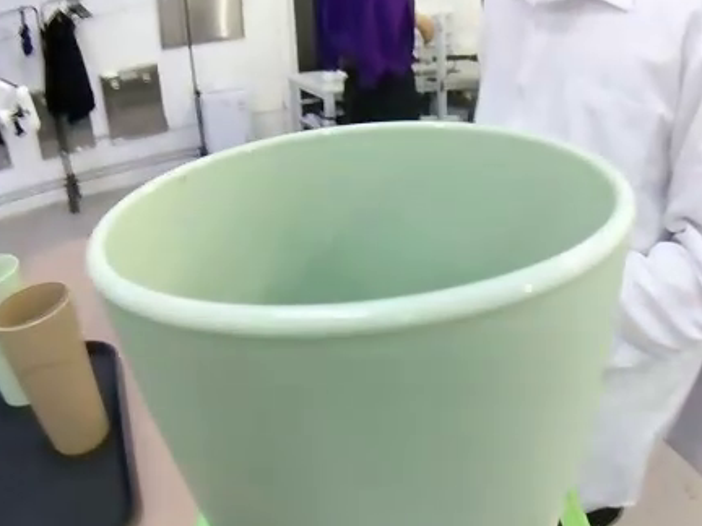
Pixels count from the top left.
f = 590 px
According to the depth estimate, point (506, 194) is eleven centimetres from the camera.
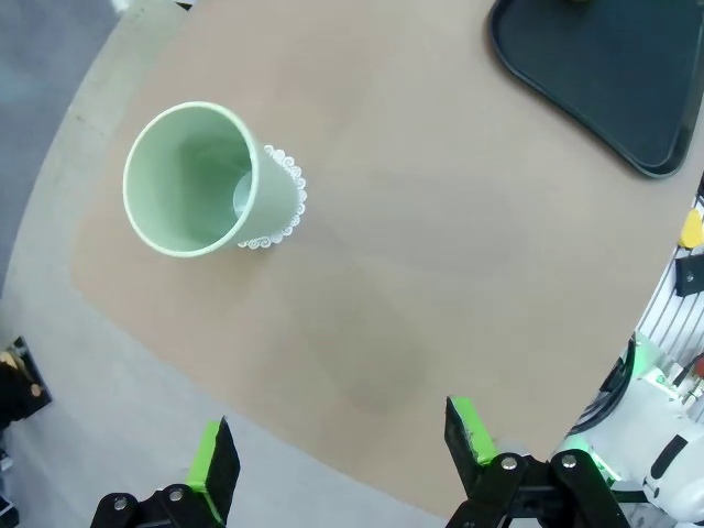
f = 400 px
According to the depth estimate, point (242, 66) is thirty-five centimetres from the camera.
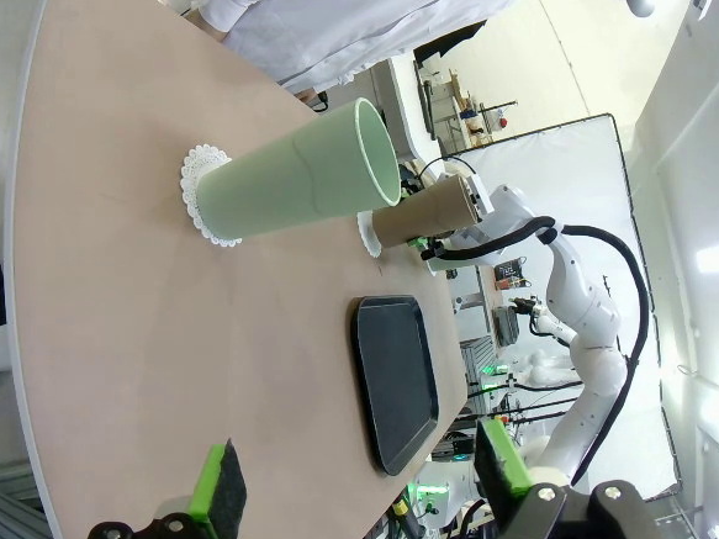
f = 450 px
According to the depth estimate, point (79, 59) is twenty-six centimetres from the camera.
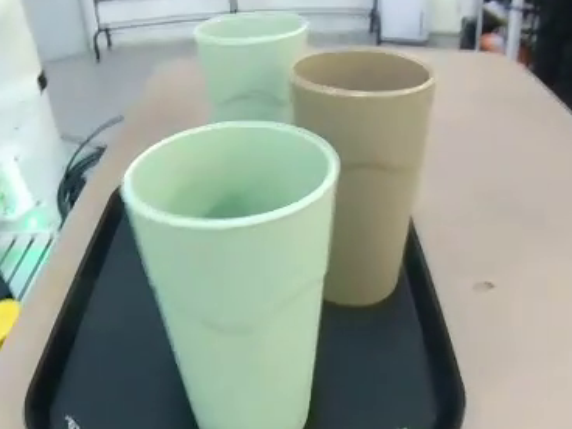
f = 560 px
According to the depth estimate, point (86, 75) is three hundred sixty-six centimetres from the camera.
